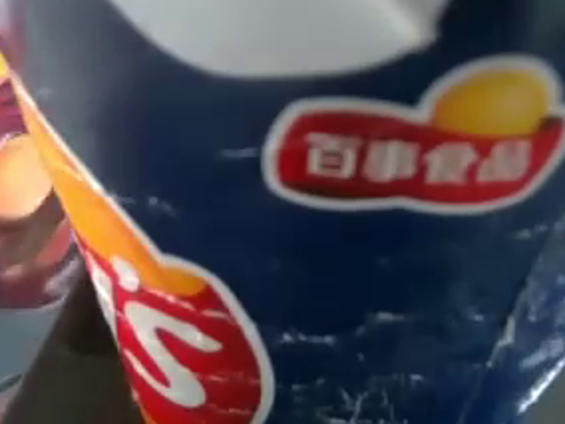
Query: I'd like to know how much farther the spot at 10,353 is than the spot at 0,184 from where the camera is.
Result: 4.9 cm
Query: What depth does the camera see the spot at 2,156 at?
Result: 21.7 cm
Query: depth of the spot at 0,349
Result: 27.3 cm
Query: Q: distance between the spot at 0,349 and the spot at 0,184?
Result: 8.7 cm
